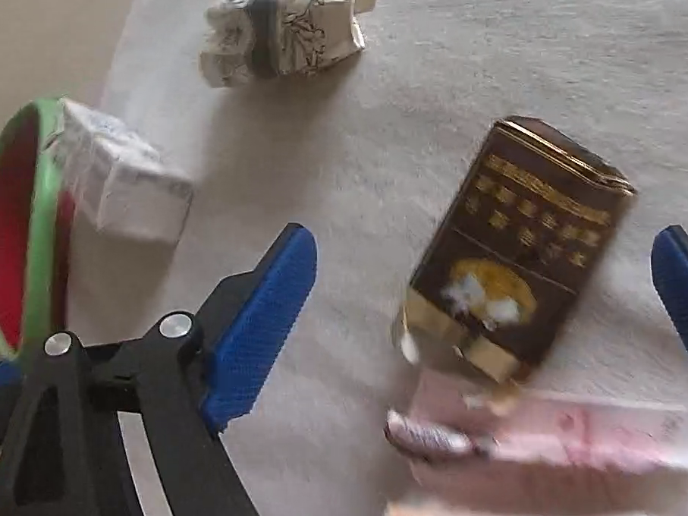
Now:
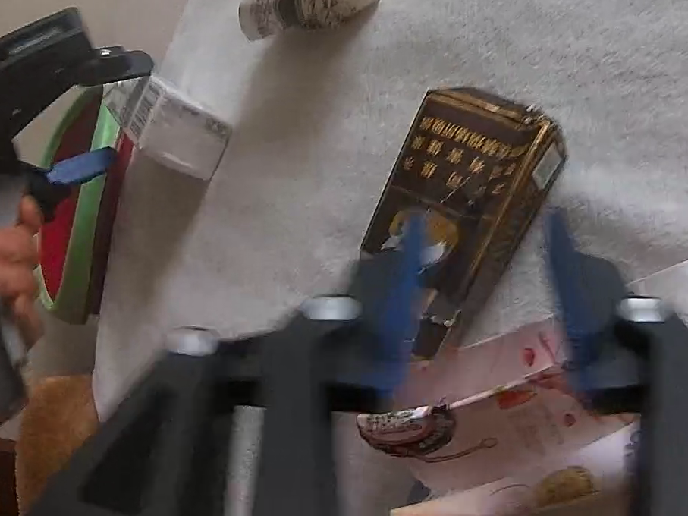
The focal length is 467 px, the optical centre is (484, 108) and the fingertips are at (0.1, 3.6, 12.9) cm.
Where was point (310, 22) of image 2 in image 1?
[286, 75]
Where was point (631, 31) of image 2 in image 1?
[651, 117]
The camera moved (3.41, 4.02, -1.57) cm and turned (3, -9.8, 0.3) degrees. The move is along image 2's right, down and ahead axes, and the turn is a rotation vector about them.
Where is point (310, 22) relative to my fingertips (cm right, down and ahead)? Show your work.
In image 1: (286, 75)
Lens distortion: small
Without the rotation = (286, 75) rotated by (-3, 9.8, -0.3) degrees = (375, 101)
Disparity in y = 101 − 22 = 79 px
Pixels from centre = 101 − 108 = -7 px
Depth = (focal length × move down − pixels from centre × move ahead) ÷ disparity = (467 × 4.02 − (-7) × (-1.57)) ÷ 79 = (1877.34 − 10.99) ÷ 79 = 1866.35 ÷ 79 = 23.6 cm
Right of the camera ≈ -9.4 cm
Down from the camera ≈ -4.6 cm
From the fingertips = (right, down, depth) − fingertips = (-9.4, -4.6, 23.6) − (0.1, 3.6, 12.9) = (-9.5, -8.2, 10.7) cm
Between the fingers? no
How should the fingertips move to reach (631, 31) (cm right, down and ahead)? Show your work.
In image 1: (651, 117)
Lens distortion: small
Without the rotation = (651, 117) rotated by (-3, 9.8, -0.3) degrees = (749, 142)
Disparity in x = 749 − 631 = 118 px
Pixels from centre = 749 − 484 = 265 px
Depth = (focal length × move right − pixels from centre × move ahead) ÷ disparity = (467 × 3.41 − 265 × (-1.57)) ÷ 118 = (1592.47 − (-416.05)) ÷ 118 = 2008.52 ÷ 118 = 17.0 cm
Right of the camera ≈ 5.6 cm
Down from the camera ≈ -2.9 cm
From the fingertips = (right, down, depth) − fingertips = (5.6, -2.9, 17.0) − (0.1, 3.6, 12.9) = (5.5, -6.5, 4.1) cm
Between the fingers? no
